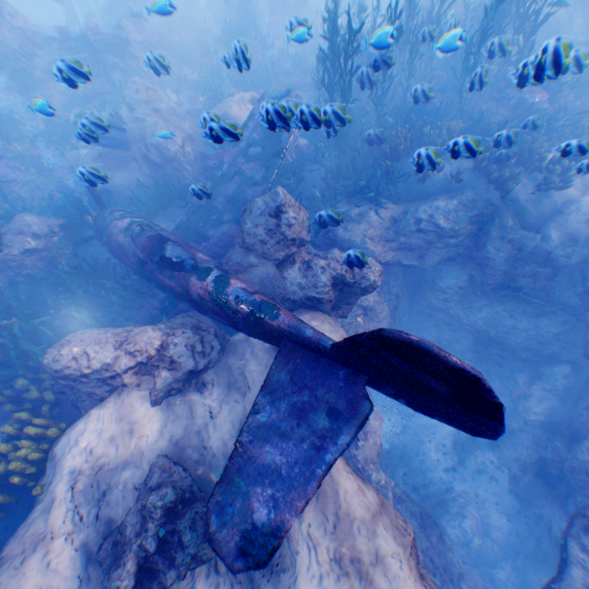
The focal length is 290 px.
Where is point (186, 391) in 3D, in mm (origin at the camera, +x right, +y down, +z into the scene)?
(-2114, 1898, 5758)

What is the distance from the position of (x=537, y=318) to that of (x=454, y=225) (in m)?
4.39

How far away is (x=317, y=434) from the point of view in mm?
3604

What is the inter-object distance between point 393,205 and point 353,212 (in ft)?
4.90

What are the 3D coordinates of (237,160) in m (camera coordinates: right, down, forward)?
(-1.77, -4.19, 9.22)

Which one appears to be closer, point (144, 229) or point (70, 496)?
point (70, 496)

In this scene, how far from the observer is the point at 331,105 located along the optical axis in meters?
5.74

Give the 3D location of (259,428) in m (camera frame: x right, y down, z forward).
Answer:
(-0.45, 1.74, 3.83)

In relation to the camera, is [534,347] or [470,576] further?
[534,347]

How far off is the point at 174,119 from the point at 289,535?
1374cm

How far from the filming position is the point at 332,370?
161 inches

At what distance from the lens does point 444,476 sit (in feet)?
50.1

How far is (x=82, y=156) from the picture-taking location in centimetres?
1317

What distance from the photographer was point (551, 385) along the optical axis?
31.5 feet

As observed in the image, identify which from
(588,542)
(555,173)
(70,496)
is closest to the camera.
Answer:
(70,496)

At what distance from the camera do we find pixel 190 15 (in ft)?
70.1

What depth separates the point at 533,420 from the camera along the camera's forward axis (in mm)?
9648

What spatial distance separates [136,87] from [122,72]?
5487 millimetres

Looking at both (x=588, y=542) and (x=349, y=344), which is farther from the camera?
(x=588, y=542)

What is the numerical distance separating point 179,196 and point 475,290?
10.9 m

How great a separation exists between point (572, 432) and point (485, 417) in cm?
942

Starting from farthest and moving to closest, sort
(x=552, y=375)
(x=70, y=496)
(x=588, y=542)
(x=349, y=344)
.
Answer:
(x=552, y=375)
(x=588, y=542)
(x=70, y=496)
(x=349, y=344)

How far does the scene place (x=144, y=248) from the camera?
6.94 meters
